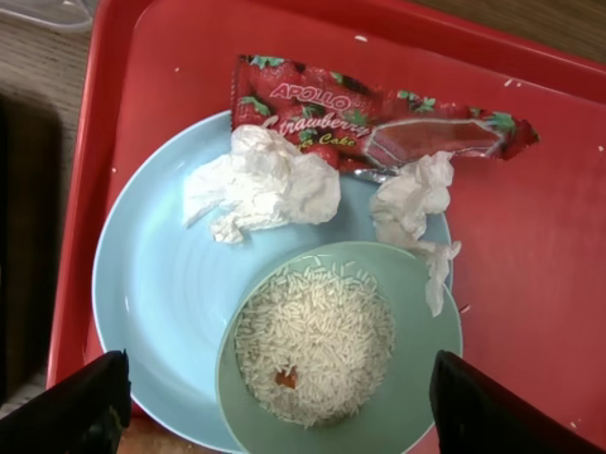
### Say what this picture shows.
A red tray holds a light blue plate, a pale green bowl of rice, crumpled white tissues and a red snack wrapper.

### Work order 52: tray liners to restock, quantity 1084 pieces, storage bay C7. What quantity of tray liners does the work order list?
1084 pieces

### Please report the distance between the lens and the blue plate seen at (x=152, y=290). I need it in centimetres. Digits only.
20.7

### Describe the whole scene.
A red tray sits on a wooden surface, seen from above, with dark gripper fingers reaching in from the bottom of the view. On it are a light blue plate and a pale green bowl containing white rice grains with a small reddish-brown bit among them. Two crumpled white tissues and a shiny red wrapper lie near the top of the plate, and a few crumbs are scattered on the tray.

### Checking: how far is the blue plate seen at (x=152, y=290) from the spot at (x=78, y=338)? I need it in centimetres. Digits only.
4.5

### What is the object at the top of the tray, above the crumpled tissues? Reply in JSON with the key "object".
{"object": "red Apollo strawberry cake wrapper"}

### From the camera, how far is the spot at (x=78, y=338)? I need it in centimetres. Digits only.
20.4

